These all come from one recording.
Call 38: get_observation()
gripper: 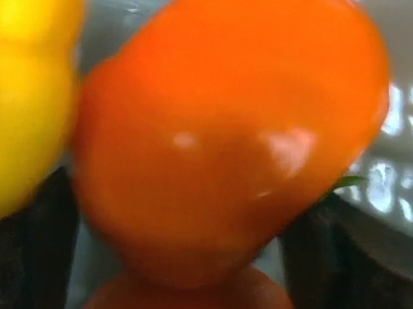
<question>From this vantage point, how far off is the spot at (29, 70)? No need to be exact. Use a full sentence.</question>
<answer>The spot at (29, 70) sits 9 centimeters from the camera.</answer>
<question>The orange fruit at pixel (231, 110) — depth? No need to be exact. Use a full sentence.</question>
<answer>The range from the camera to the orange fruit at pixel (231, 110) is 10 centimeters.</answer>
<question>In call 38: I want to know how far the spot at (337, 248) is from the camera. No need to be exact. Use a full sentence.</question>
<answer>The camera sees the spot at (337, 248) at a depth of 9 centimeters.</answer>
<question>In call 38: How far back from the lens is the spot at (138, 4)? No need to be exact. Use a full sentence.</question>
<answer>The range from the camera to the spot at (138, 4) is 17 centimeters.</answer>
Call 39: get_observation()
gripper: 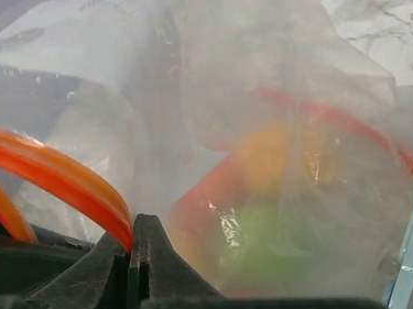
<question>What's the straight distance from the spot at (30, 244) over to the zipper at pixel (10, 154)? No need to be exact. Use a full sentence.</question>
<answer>In the real scene, the spot at (30, 244) and the zipper at pixel (10, 154) are separated by 10 centimeters, point to point.</answer>
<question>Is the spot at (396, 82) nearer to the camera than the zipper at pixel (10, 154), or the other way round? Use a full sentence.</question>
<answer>Comparing how far the zipper at pixel (10, 154) and the spot at (396, 82) are from the camera, the nearer is the zipper at pixel (10, 154).</answer>
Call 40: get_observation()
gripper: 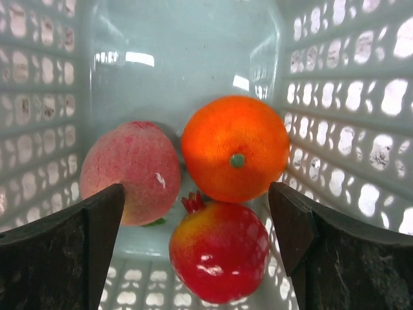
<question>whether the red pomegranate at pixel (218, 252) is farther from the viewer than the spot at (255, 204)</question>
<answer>No</answer>
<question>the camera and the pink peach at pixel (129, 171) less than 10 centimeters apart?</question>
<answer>No</answer>
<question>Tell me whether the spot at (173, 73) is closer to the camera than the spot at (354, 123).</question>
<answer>No</answer>
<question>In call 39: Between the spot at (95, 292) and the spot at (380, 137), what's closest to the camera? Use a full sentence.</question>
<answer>Checking the spot at (95, 292) against the spot at (380, 137), the one with less depth is the spot at (95, 292).</answer>
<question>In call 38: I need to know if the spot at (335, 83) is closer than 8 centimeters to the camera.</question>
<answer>No</answer>
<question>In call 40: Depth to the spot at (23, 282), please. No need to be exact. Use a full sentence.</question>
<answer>The spot at (23, 282) appears at a camera distance of 7 centimeters.</answer>
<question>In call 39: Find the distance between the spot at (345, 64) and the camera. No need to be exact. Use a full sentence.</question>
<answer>The spot at (345, 64) appears at a camera distance of 45 centimeters.</answer>
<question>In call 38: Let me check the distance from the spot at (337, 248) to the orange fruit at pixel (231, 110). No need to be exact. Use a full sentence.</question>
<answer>A string stretched from the spot at (337, 248) to the orange fruit at pixel (231, 110) would measure 3 centimeters.</answer>
